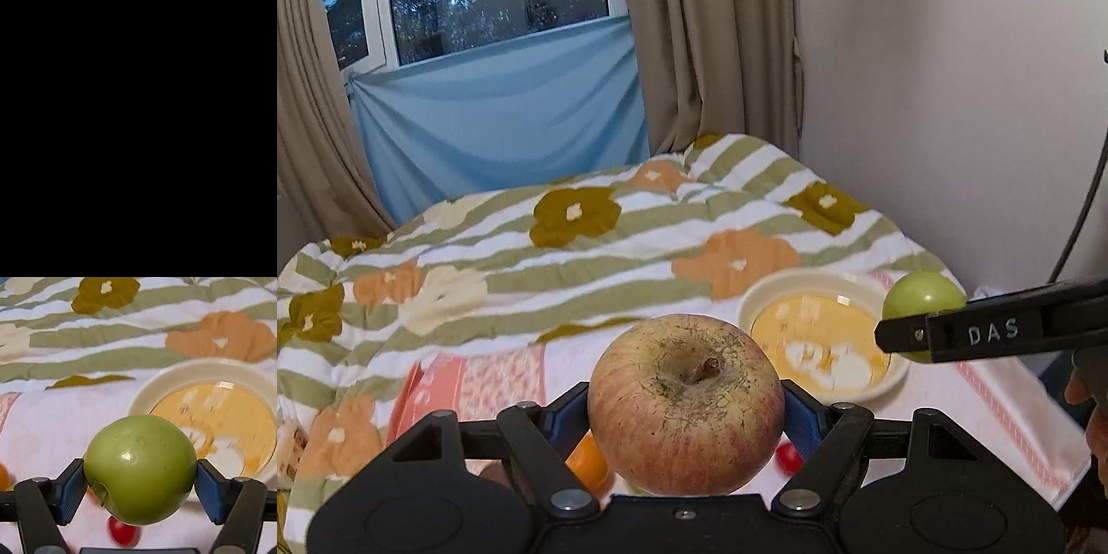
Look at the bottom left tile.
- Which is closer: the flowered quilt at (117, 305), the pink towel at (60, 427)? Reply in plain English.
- The pink towel is closer to the camera.
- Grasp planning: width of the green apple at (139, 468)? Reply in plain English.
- Best guess: 46 millimeters.
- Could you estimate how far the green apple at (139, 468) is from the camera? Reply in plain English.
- 117 millimeters from the camera.
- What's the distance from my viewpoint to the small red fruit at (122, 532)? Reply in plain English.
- It's about 276 millimeters away.
